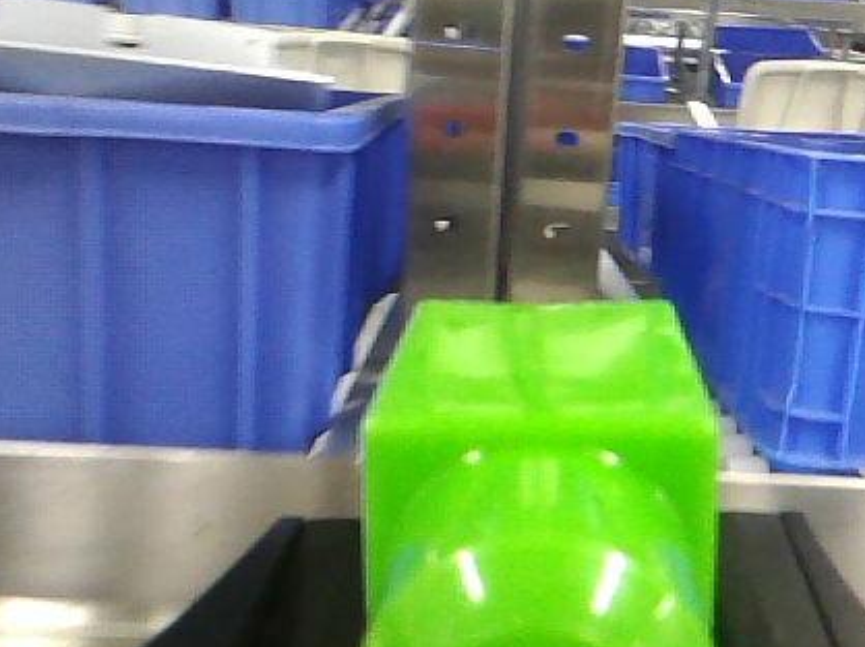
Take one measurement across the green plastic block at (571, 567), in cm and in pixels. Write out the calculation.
Actual size: about 3.0 cm
Opposite edges: (369, 567), (712, 567)
Size in pixels = 712 - 369 = 343 px
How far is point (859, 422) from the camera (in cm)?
49.6
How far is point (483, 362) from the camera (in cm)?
9.8
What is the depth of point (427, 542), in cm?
8.2
